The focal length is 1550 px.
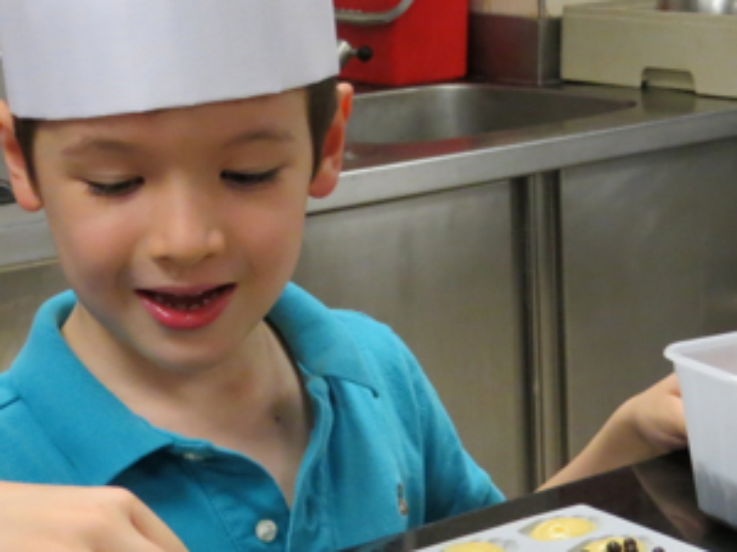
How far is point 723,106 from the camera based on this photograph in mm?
2309

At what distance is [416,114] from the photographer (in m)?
2.67

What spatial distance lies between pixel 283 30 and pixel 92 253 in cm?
18

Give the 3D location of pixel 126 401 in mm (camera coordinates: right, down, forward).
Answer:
(-162, 84, 1036)

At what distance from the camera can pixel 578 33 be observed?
8.55ft

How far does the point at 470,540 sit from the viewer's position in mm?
910

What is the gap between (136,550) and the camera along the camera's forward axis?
2.26 ft

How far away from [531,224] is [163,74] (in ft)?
4.39

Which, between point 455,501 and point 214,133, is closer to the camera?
point 214,133

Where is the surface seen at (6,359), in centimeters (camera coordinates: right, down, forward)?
(-41, 9, 174)

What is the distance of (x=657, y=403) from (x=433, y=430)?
21 cm

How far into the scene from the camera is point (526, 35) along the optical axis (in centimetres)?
266

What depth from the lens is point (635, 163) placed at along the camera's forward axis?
2.24 metres

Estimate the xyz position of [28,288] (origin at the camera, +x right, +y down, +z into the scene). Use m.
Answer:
(-0.38, 0.01, 1.75)

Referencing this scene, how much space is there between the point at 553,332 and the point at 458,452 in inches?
38.8

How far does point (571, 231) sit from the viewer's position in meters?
2.18

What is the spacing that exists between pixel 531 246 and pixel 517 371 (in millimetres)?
180

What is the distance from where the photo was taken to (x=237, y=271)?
2.88ft

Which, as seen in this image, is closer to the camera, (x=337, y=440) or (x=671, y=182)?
(x=337, y=440)

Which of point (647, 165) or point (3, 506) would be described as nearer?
point (3, 506)

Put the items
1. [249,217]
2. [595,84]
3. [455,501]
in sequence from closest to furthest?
[249,217], [455,501], [595,84]

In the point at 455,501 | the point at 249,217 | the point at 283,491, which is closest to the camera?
the point at 249,217

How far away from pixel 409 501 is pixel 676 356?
30cm
